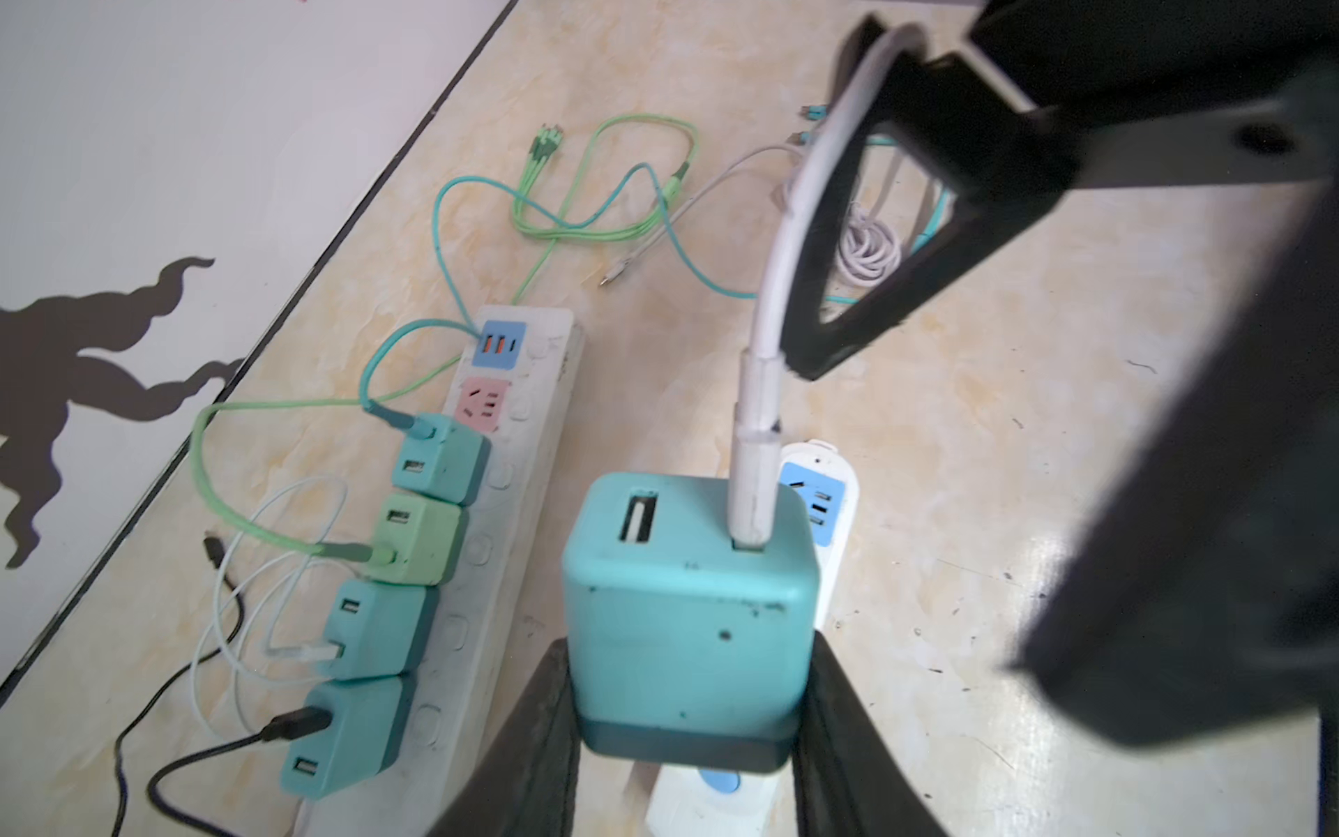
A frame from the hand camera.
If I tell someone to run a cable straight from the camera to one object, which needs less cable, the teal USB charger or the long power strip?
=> The teal USB charger.
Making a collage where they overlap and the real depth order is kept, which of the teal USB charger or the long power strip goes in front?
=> The teal USB charger.
